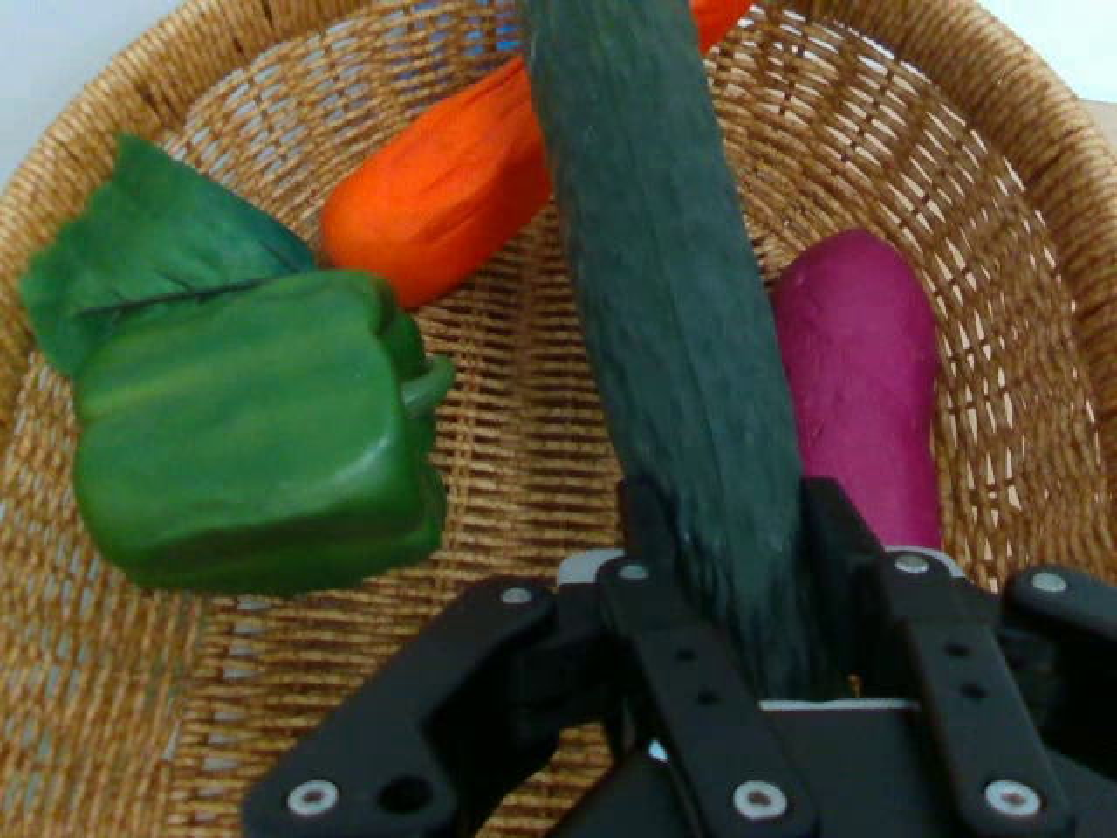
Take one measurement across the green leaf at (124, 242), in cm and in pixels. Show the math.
Actual size: about 6.1 cm
Edge pixels: (22, 287), (235, 195)
Size in pixels = sqrt((235 - 22)^2 + (287 - 195)^2) = 232 px
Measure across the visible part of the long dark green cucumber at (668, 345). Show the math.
Actual size: about 3.5 cm
Edge pixels: (590, 363), (774, 323)
Size in pixels = sqrt((774 - 590)^2 + (363 - 323)^2) = 188 px
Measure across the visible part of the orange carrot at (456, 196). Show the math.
Actual size: about 4.0 cm
Edge pixels: (401, 131), (498, 246)
Size in pixels = sqrt((498 - 401)^2 + (246 - 131)^2) = 150 px
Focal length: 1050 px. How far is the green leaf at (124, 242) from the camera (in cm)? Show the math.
Distance from the camera = focal length * actual size / size in pixels = 1050 * 6.1 / 232 = 27.6 cm
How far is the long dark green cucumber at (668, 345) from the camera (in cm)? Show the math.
Distance from the camera = focal length * actual size / size in pixels = 1050 * 3.5 / 188 = 19.5 cm
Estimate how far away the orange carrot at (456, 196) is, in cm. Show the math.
Distance from the camera = focal length * actual size / size in pixels = 1050 * 4.0 / 150 = 28.0 cm
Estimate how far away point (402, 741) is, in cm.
11.0
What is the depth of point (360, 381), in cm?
24.1
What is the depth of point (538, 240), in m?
0.328
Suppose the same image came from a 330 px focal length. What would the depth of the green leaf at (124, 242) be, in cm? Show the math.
Distance from the camera = focal length * actual size / size in pixels = 330 * 6.1 / 232 = 8.7 cm
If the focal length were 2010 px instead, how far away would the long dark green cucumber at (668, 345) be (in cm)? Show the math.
Distance from the camera = focal length * actual size / size in pixels = 2010 * 3.5 / 188 = 37.4 cm
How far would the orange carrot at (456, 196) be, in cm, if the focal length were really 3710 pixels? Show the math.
Distance from the camera = focal length * actual size / size in pixels = 3710 * 4.0 / 150 = 98.9 cm
